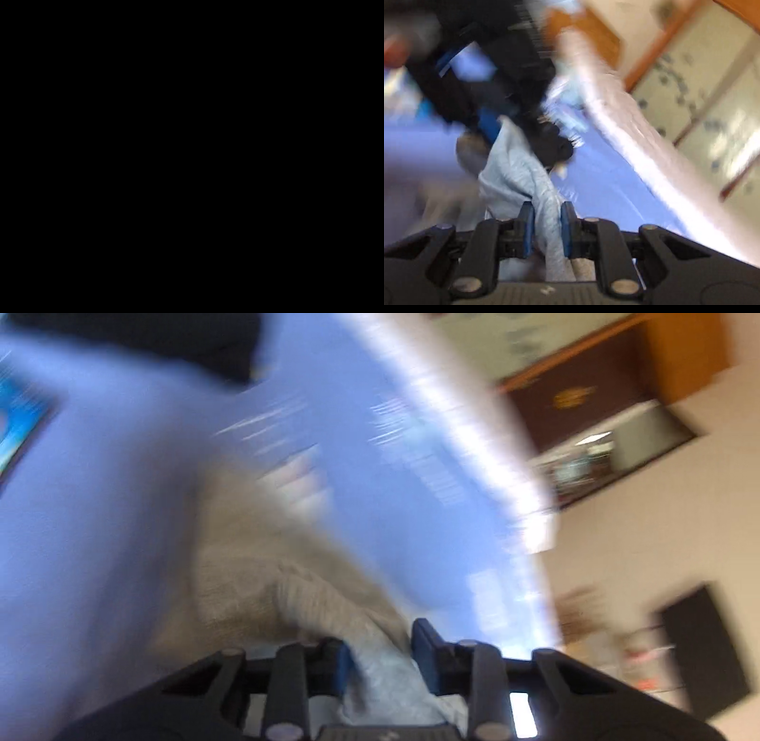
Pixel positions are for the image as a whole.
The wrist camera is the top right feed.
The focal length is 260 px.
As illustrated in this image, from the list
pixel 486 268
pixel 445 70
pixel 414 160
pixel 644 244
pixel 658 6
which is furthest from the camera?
pixel 658 6

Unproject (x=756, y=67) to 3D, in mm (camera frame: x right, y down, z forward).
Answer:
(1690, -740, 1906)

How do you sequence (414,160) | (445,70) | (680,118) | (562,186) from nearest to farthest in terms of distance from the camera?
(445,70) → (414,160) → (562,186) → (680,118)

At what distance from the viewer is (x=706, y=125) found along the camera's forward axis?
2169 millimetres

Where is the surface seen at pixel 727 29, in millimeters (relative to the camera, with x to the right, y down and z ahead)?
(1517, -1146, 2054)

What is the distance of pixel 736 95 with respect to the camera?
201.7 cm

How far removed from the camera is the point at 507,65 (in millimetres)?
160

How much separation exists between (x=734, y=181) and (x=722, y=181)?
4.36 inches

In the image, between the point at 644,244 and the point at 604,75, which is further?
the point at 604,75

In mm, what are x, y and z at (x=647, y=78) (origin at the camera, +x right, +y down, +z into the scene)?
(751, -714, 2484)

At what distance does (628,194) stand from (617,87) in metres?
0.79

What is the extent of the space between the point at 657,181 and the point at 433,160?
85.0 centimetres

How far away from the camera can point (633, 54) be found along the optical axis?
208.8cm

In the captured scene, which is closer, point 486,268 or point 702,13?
point 486,268

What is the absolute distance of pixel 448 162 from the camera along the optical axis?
0.950ft

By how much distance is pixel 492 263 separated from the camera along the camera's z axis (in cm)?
6.6

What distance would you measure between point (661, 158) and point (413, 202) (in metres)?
0.97

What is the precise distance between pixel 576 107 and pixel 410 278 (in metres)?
0.97

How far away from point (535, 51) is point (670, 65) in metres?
2.54

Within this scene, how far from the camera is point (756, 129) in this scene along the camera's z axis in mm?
1904

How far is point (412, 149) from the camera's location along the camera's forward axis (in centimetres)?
25.8

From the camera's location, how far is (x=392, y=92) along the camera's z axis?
29.3 cm

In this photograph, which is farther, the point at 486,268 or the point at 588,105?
the point at 588,105
